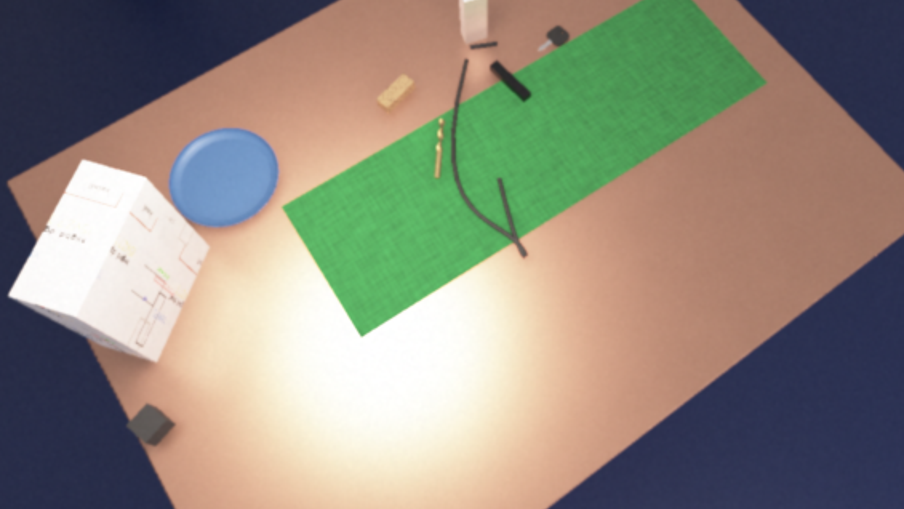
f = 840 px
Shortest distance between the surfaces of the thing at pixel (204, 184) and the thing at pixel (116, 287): 2.2 cm
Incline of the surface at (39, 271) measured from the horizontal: 0°
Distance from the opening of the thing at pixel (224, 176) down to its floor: 0.8 cm
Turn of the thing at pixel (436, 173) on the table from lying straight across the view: 86°
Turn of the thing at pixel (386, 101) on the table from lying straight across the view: 48°
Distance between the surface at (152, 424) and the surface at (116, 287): 18.0 cm
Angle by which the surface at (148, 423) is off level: 1°
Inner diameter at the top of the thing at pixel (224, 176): 13.7 cm
